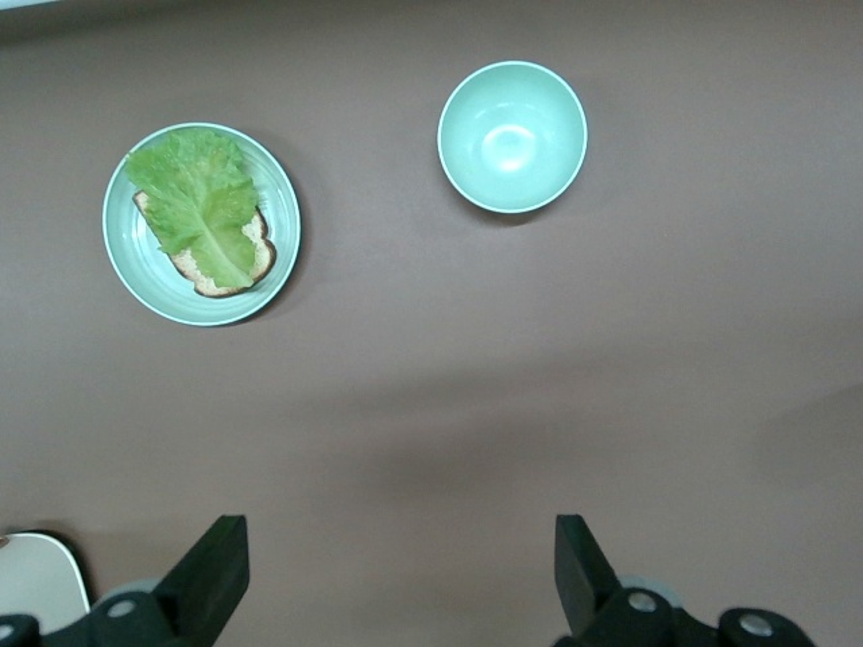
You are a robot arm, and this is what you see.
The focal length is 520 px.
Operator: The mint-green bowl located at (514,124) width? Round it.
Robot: approx. 0.13 m
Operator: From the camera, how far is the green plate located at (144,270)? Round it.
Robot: approx. 0.54 m
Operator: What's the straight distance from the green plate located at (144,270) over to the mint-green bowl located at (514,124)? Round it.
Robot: approx. 0.40 m
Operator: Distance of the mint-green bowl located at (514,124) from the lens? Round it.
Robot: approx. 0.50 m
